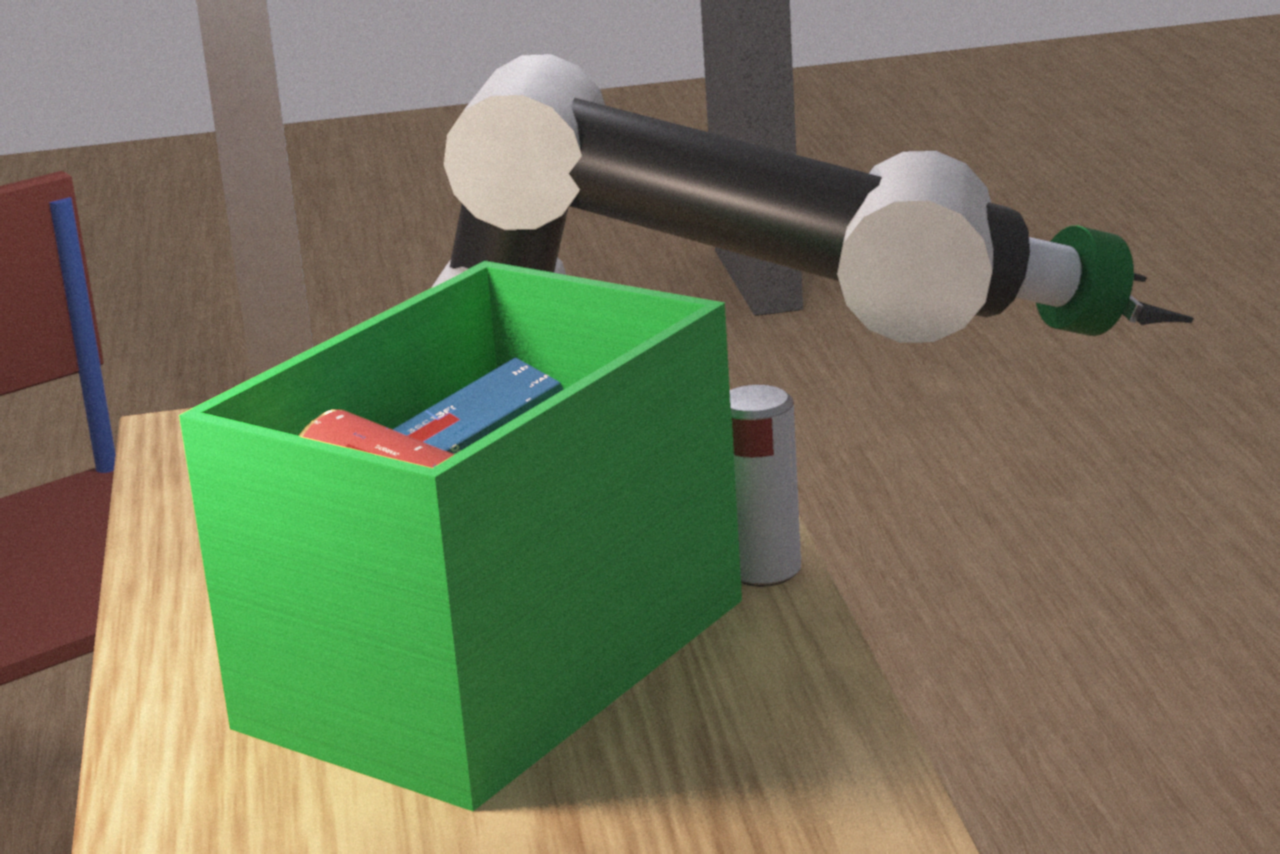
Could you estimate how far the spot at pixel 928,529 is from the camera? (Unit: cm) Leave out the unit. -> 368
What's the camera depth reading for the can near 766,484? (Unit: cm) Leave out the unit. -> 159
Can you tell how far the spot at pixel 1011,413 is from the camera? (Unit: cm) Leave out the unit. -> 407
Is it the spot at pixel 451,793 or the spot at pixel 146,611 that's farther from the camera? -> spot at pixel 146,611
